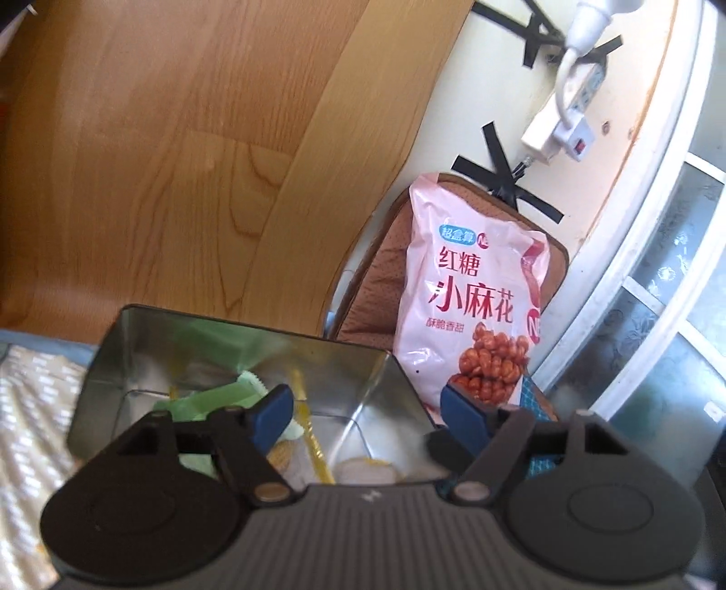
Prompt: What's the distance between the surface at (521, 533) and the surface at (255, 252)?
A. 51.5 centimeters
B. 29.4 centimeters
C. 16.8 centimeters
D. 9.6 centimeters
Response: B.

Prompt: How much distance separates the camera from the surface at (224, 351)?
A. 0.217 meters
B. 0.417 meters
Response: A.

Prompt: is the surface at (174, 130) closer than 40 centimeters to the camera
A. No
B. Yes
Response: B.

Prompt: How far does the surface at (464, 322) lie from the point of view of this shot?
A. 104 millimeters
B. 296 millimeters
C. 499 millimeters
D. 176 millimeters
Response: B.

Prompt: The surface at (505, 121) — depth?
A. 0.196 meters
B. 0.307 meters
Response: B.

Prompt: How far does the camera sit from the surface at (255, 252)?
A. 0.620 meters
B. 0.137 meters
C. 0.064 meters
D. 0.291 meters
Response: D.

